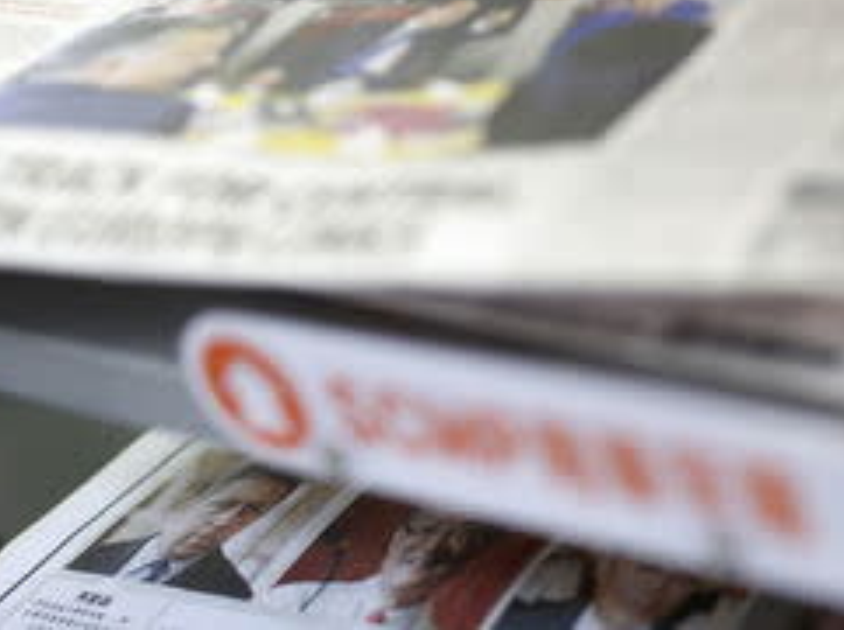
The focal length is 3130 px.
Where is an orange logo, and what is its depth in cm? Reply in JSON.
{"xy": [253, 393], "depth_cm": 76.9}
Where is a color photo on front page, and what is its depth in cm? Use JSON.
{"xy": [397, 43], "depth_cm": 83.2}
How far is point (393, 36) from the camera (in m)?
0.84
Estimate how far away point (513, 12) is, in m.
0.83
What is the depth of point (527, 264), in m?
0.70
